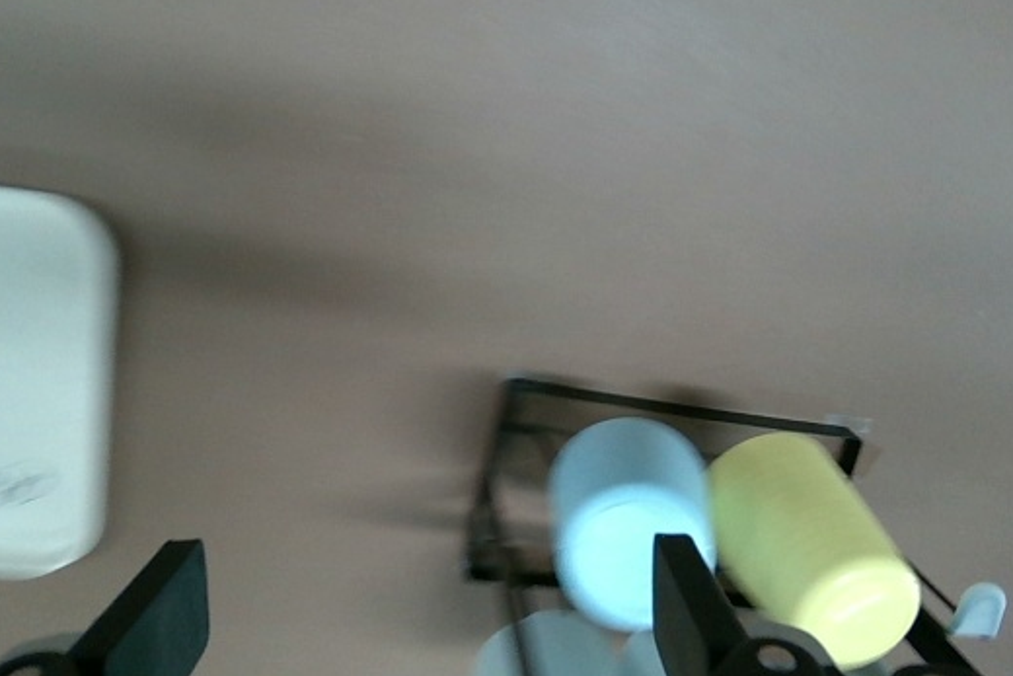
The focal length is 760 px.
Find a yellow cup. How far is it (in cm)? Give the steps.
Pixel: (807, 548)
Endpoints: (749, 596), (866, 506)
Size in the image = √((866 - 749)² + (596 - 506)²) = 148 px
Physical size ≈ 6.6 cm
Distance from the camera = focal length · physical size / size in the image = 760 · 6.6 / 148 = 33.9 cm
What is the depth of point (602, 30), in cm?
39.2
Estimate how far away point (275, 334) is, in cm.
41.7
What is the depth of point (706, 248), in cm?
43.3
